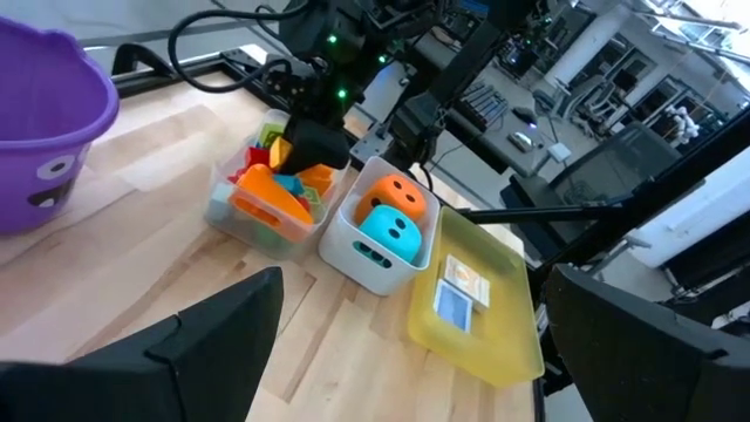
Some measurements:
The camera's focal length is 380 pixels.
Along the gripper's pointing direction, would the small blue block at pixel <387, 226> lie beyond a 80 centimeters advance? Nope.
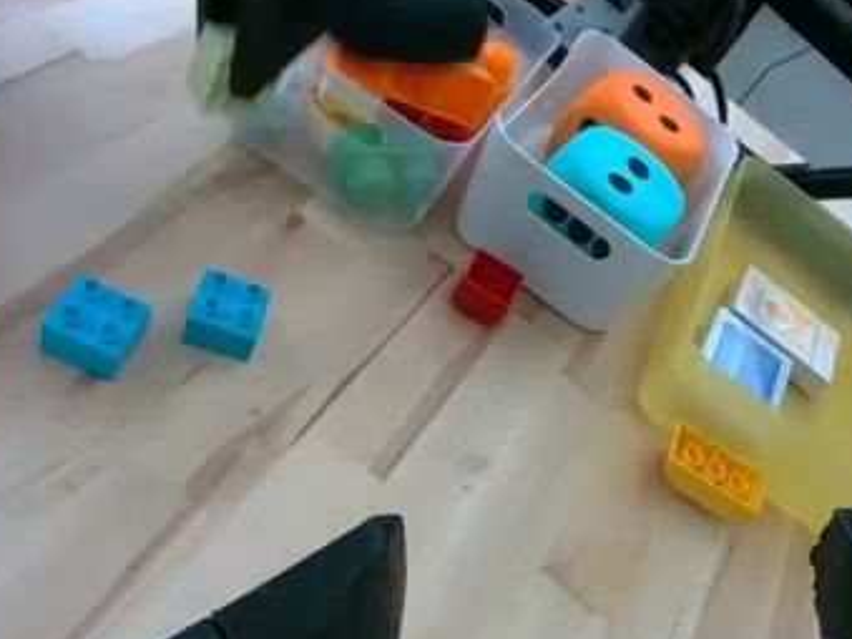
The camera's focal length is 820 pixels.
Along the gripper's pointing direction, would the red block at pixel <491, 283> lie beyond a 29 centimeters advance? Yep.
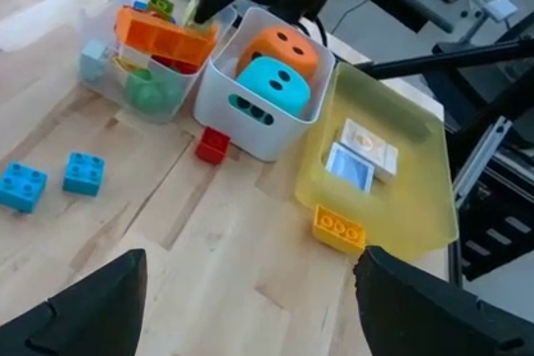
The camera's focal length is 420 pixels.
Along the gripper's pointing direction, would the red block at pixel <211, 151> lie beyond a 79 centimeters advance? Nope.
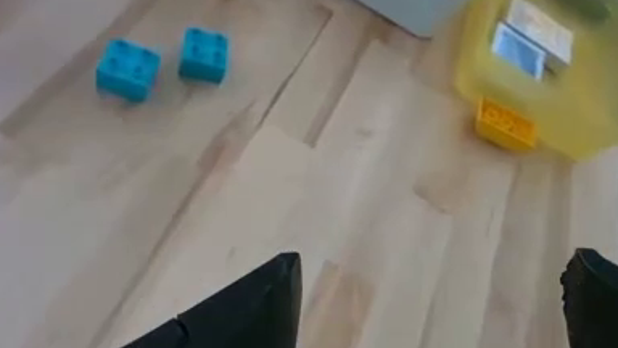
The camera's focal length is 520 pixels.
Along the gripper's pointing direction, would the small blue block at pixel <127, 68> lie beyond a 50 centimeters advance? Nope.
